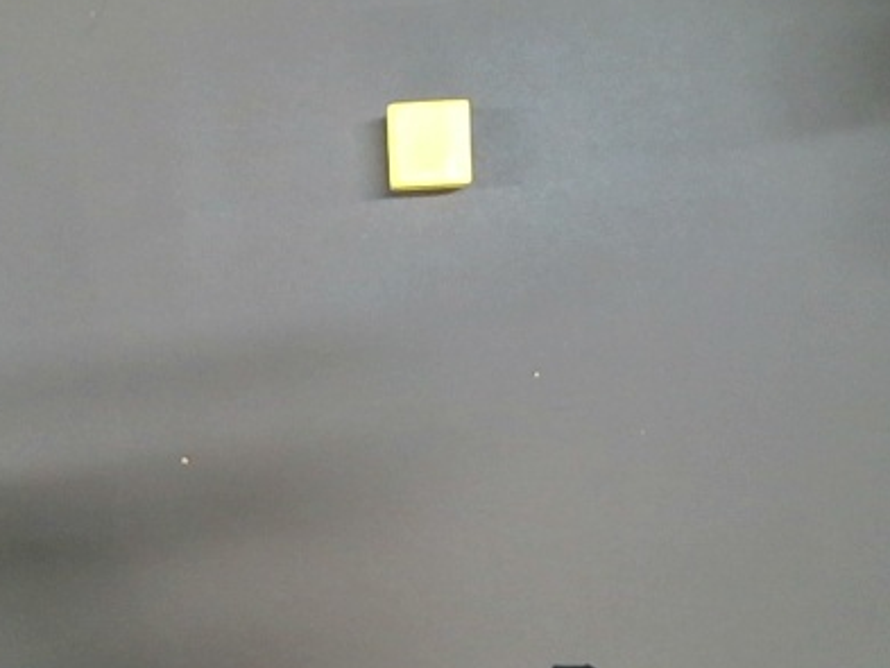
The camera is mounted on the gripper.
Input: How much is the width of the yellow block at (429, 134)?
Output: About 4.8 cm, judging by the image.
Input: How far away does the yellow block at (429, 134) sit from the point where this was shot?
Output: It's about 51.4 cm away.
